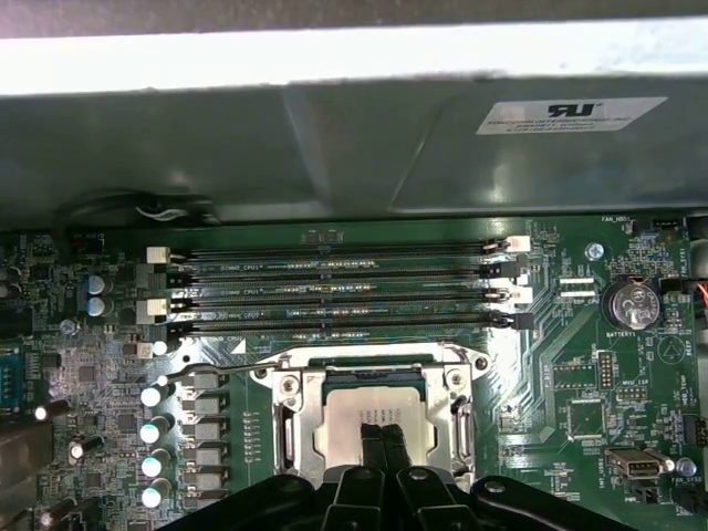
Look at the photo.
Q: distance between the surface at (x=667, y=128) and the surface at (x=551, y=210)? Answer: Approx. 9.9 centimetres
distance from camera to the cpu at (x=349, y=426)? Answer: Approx. 17.8 centimetres
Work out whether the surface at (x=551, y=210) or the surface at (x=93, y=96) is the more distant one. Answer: The surface at (x=551, y=210)
